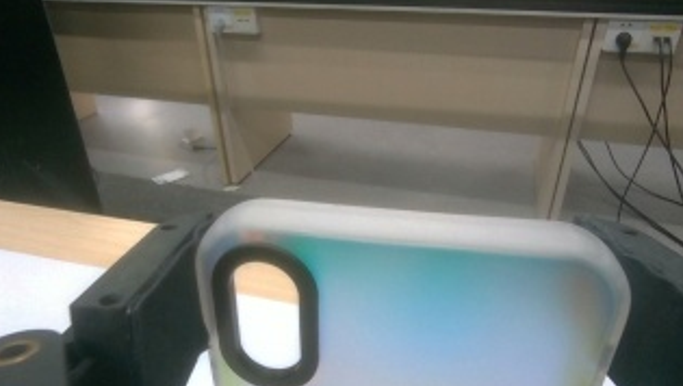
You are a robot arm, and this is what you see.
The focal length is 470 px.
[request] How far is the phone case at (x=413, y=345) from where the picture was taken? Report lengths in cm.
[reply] 8.0 cm
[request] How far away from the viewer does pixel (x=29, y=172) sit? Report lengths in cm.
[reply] 139.2 cm
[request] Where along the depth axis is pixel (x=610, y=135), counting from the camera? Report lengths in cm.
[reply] 138.6 cm
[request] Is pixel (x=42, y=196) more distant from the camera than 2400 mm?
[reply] No
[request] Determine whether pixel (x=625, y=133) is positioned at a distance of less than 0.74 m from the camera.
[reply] No
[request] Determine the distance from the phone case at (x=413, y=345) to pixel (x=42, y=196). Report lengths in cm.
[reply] 163.1 cm
